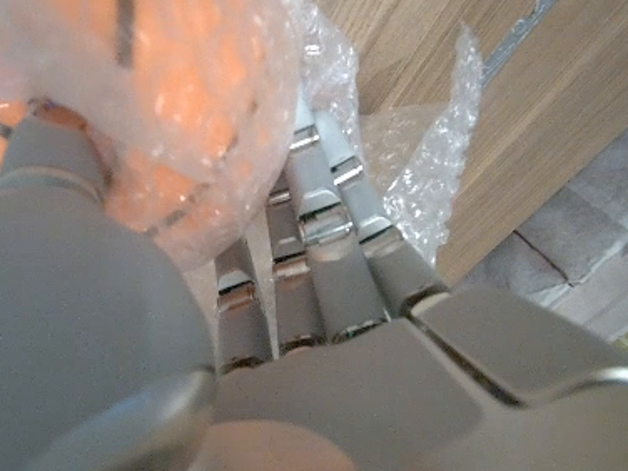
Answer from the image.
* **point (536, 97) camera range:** 0.33 metres
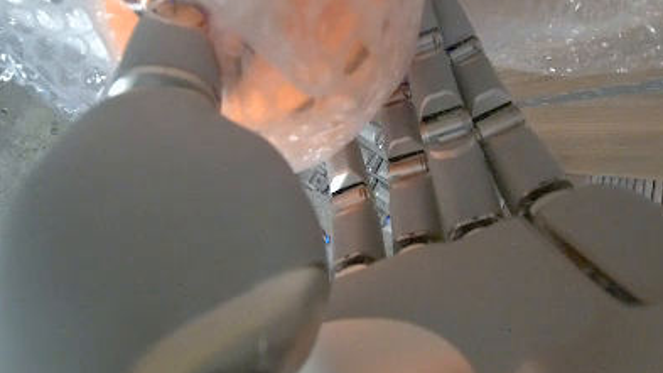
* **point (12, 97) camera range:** 0.60 metres
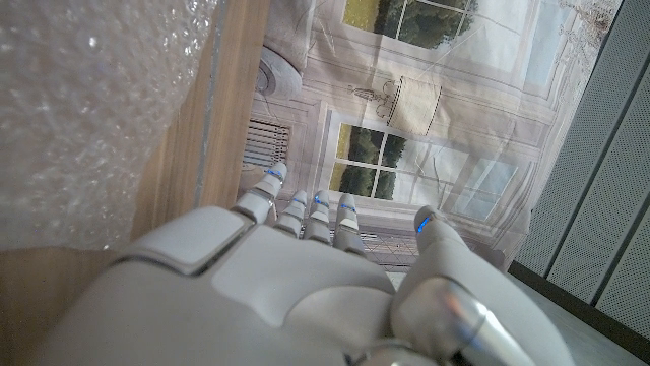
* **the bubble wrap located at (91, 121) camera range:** 0.11 metres
